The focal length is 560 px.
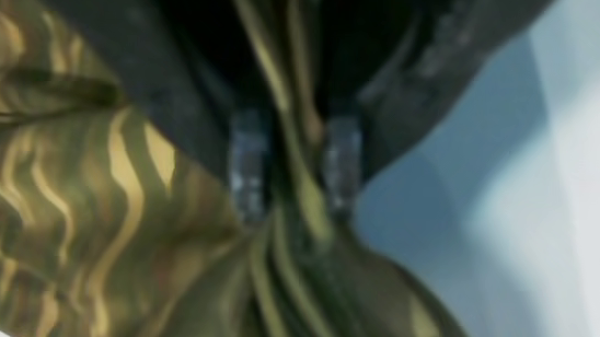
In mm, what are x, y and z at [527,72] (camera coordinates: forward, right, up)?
(151, 61, 26)

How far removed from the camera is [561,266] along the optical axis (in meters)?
0.149

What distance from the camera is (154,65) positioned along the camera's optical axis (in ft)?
0.243

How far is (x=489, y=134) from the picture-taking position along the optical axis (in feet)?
0.519

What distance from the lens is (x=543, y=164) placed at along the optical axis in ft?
0.492

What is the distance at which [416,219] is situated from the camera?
0.568 ft

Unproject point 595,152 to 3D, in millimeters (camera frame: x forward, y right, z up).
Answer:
(143, 73, 4)

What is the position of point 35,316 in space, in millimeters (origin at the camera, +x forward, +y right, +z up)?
(305, -136, -75)

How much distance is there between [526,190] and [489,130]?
19 millimetres

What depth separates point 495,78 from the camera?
0.157 meters

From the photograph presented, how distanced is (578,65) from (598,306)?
0.059 metres

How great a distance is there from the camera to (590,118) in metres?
0.143

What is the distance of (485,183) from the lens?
0.523 ft

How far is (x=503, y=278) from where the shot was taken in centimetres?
15.8
